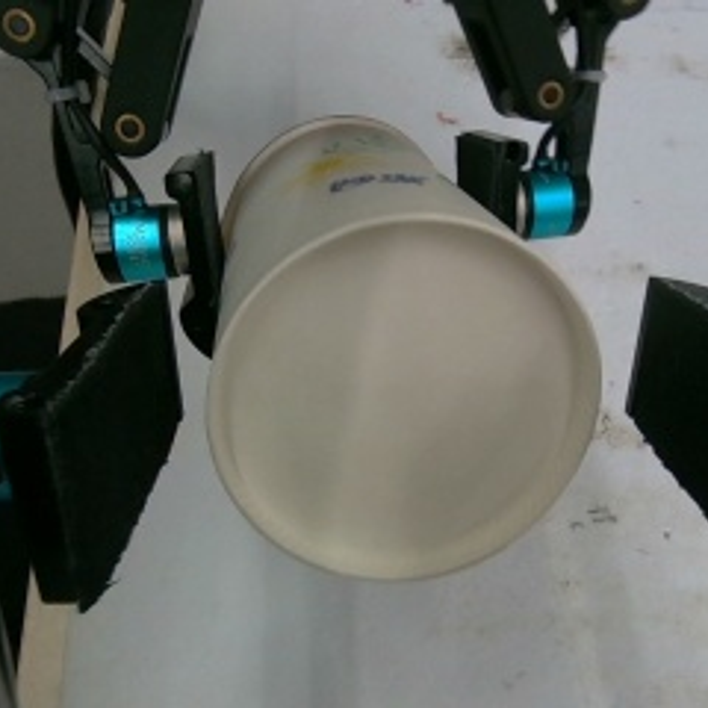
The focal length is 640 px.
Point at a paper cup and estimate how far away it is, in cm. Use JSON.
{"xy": [402, 393], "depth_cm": 8.3}
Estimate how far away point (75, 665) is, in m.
0.172
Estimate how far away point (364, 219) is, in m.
0.076
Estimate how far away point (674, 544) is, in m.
0.201
